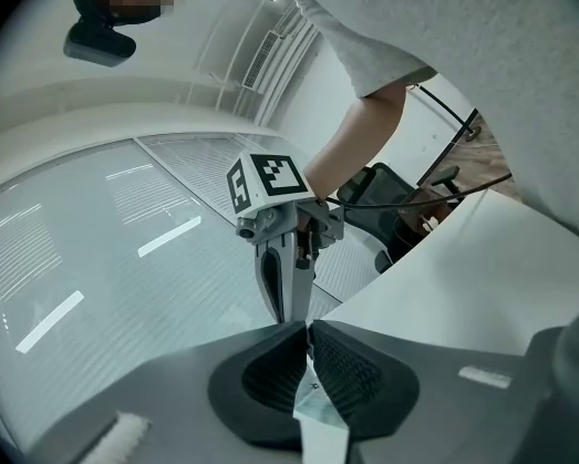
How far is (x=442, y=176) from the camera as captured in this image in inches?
24.96

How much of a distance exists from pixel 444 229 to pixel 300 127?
9.187ft

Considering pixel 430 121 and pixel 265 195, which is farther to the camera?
pixel 430 121

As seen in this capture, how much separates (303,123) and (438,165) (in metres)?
2.319

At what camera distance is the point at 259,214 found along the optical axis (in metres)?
0.193

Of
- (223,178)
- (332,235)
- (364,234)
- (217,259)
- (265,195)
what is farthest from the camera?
(364,234)

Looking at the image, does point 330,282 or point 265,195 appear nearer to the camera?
point 265,195

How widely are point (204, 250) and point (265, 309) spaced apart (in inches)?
12.01

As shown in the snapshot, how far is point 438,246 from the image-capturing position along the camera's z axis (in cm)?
23.8

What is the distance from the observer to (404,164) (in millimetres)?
2201

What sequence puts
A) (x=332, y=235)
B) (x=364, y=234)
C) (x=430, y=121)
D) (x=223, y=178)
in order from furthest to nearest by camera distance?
(x=430, y=121) > (x=364, y=234) > (x=223, y=178) > (x=332, y=235)

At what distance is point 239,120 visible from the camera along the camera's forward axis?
2.223 m

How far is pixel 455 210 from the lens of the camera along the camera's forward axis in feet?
0.783

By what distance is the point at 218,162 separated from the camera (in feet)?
3.641

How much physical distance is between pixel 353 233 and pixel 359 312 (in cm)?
87.9

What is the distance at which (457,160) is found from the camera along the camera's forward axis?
159.3 cm

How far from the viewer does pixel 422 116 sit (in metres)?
1.842

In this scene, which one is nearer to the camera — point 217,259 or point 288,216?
point 288,216

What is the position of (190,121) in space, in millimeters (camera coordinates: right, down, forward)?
(-1018, -1113, 1423)

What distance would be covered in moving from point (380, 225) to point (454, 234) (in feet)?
2.903

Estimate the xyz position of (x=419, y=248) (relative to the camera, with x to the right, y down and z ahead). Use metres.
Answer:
(0.278, 0.035, 0.295)

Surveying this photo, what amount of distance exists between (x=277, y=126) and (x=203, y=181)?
2324mm

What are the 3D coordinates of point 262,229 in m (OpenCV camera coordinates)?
(-0.031, -0.003, 0.196)
